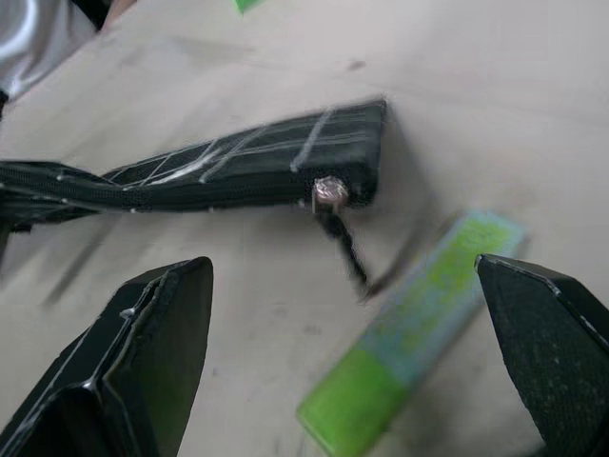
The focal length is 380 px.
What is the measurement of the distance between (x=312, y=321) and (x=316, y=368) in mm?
20

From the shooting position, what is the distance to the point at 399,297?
0.155m

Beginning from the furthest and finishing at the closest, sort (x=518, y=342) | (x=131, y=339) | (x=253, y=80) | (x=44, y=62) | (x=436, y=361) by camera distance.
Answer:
(x=44, y=62) → (x=253, y=80) → (x=436, y=361) → (x=518, y=342) → (x=131, y=339)

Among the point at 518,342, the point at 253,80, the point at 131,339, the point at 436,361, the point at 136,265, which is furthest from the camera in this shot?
the point at 253,80

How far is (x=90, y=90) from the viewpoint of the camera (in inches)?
17.52

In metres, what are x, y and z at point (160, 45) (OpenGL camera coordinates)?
(-0.166, 0.220, -0.445)

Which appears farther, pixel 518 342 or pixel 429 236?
pixel 429 236

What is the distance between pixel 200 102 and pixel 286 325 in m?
0.235

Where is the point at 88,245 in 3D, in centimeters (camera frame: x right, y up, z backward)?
(-15.2, -1.2, -26.8)

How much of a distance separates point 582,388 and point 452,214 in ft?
0.382

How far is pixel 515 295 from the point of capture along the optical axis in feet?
0.270

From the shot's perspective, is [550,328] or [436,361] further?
[436,361]

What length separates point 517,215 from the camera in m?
0.160

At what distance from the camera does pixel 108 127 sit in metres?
0.370

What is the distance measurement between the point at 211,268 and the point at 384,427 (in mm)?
86

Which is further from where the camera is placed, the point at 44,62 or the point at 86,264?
the point at 44,62

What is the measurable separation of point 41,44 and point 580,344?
1009 mm

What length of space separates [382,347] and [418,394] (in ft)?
0.067

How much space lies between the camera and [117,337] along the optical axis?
0.199ft

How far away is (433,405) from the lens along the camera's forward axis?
0.131 m

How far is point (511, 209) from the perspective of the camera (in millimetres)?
162

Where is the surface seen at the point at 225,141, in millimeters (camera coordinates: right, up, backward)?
(-39, 45, -195)

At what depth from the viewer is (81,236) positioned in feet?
0.904
